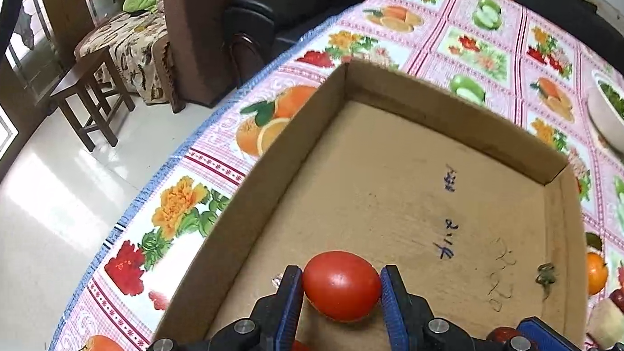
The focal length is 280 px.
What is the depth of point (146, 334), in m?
0.12
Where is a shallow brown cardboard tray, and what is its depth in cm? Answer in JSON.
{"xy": [353, 177], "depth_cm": 18.0}
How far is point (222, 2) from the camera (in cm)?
90.1
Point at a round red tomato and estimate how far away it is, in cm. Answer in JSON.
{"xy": [343, 287], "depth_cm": 10.9}
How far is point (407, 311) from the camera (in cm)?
8.7
